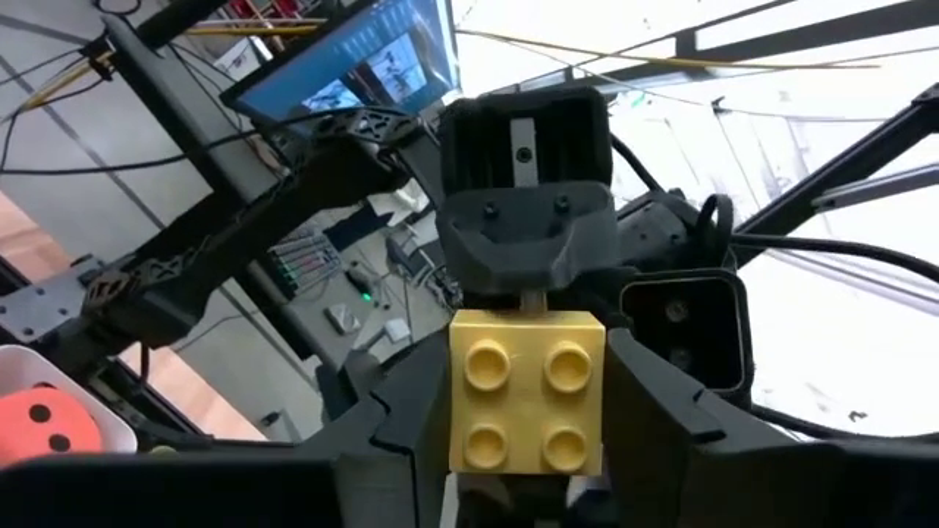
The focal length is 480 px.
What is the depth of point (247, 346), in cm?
232.3
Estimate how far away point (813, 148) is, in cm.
255.5
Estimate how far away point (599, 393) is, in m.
0.094
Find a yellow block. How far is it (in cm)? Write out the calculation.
Location: (525, 358)
Endpoints: (524, 473), (527, 315)
Apparent size = sqrt((527 - 524)^2 + (473 - 315)^2) = 158 px
Actual size ≈ 3.3 cm
Depth = focal length * actual size / apparent size = 480 * 3.3 / 158 = 10.0 cm
